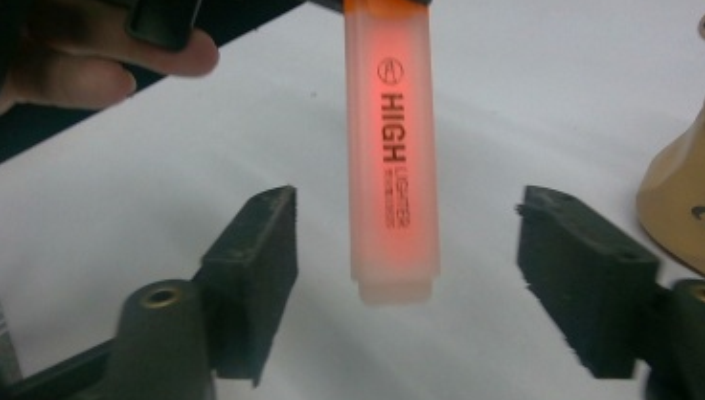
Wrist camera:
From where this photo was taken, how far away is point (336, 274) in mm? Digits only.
193
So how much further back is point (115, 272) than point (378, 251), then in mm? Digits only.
117
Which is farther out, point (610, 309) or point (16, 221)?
point (16, 221)
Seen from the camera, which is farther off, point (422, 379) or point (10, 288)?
point (10, 288)
